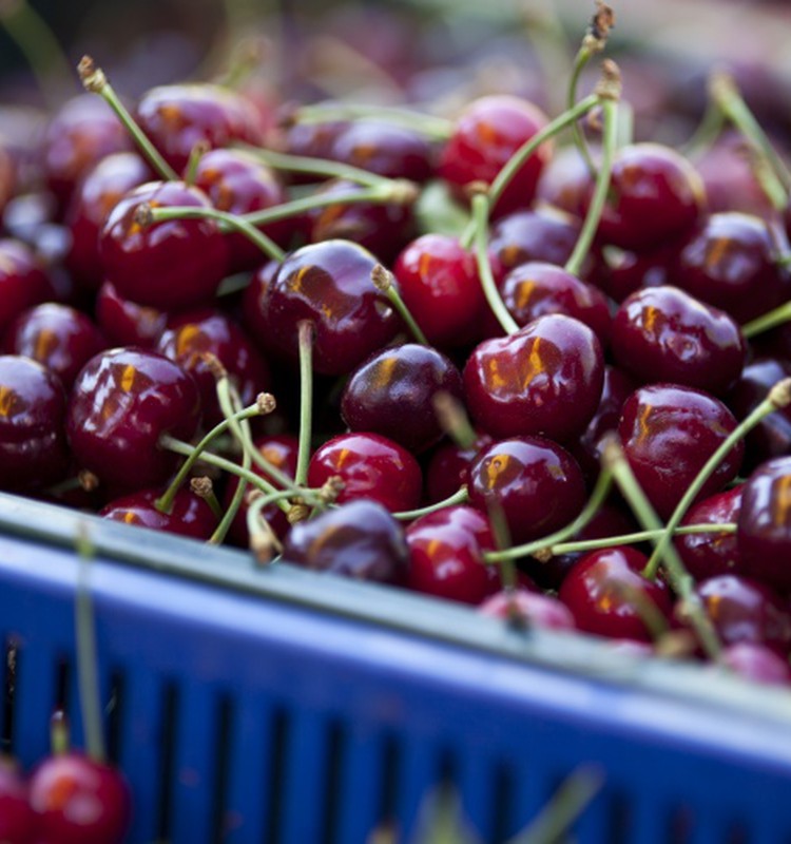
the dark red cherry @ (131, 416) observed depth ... 14.2 inches
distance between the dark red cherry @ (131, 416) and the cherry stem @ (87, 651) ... 2.7 inches
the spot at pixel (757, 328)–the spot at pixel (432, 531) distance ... 4.2 inches
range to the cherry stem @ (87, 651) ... 12.0 inches
